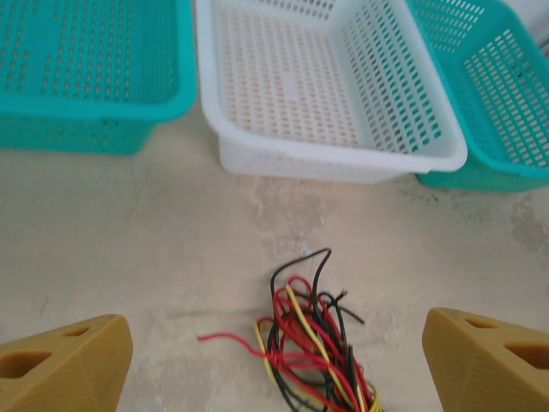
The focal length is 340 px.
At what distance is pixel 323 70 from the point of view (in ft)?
1.529

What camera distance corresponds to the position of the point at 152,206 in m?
0.304

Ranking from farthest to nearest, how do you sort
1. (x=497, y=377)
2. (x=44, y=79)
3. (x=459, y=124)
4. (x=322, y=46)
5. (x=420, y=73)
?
(x=322, y=46) → (x=420, y=73) → (x=459, y=124) → (x=44, y=79) → (x=497, y=377)

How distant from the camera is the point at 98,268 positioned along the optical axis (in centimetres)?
26.7

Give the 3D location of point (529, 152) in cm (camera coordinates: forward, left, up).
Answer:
(50.4, -39.4, 7.8)

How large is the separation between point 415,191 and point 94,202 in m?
0.372

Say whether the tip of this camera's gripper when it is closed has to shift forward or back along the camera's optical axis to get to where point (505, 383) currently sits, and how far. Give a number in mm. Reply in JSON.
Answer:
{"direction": "back", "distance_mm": 31}

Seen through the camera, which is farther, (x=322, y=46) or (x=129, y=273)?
(x=322, y=46)

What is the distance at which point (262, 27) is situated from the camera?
462mm

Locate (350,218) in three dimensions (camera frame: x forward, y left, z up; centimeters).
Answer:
(37.8, -9.0, -1.6)

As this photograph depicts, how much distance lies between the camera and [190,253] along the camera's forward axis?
29.8 cm

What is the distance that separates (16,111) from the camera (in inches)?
7.58

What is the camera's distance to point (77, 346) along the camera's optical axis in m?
0.072

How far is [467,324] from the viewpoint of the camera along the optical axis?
0.256 ft

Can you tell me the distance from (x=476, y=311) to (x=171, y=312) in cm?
34.1

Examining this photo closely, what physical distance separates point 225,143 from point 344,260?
17.2 centimetres

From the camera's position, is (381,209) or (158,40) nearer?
(158,40)

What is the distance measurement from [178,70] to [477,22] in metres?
0.573

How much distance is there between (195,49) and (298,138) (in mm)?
166

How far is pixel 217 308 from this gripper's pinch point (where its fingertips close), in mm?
205

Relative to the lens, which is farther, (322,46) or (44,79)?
(322,46)

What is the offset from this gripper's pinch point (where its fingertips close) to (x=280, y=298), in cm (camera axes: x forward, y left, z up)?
(19.4, -0.8, -4.7)

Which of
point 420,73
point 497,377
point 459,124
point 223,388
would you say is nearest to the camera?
point 497,377

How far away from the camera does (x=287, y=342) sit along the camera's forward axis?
0.955 ft

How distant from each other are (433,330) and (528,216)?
0.538m

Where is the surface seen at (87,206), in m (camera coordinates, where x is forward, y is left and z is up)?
(0.284, 0.157, -0.002)

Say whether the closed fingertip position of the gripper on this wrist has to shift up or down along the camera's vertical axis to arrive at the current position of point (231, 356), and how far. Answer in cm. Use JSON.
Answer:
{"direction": "down", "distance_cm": 9.1}
